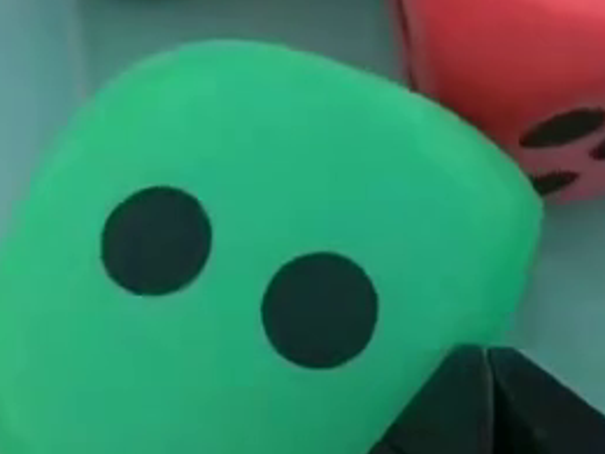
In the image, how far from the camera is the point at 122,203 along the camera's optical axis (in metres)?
0.113

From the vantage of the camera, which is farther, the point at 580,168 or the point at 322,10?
the point at 322,10

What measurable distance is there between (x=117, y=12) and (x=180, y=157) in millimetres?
95

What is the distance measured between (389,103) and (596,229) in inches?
3.07

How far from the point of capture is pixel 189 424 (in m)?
0.106

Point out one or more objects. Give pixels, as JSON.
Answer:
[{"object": "tilted green die", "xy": [403, 376]}]

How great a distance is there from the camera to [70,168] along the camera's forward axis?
0.379 feet

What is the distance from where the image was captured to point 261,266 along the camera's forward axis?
10.7 cm

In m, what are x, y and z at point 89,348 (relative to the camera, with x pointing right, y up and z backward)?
(-0.029, -0.017, -0.110)

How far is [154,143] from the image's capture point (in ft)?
0.371

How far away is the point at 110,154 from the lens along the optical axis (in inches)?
4.50

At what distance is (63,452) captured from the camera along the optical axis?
109mm

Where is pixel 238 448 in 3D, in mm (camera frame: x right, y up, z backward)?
(-8, -30, -104)

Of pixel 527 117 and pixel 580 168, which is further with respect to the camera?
pixel 580 168

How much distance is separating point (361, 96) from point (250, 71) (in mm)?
17

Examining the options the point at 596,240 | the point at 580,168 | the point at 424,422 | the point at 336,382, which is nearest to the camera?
the point at 424,422

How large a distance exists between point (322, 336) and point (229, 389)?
0.015 metres

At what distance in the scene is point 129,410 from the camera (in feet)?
0.354
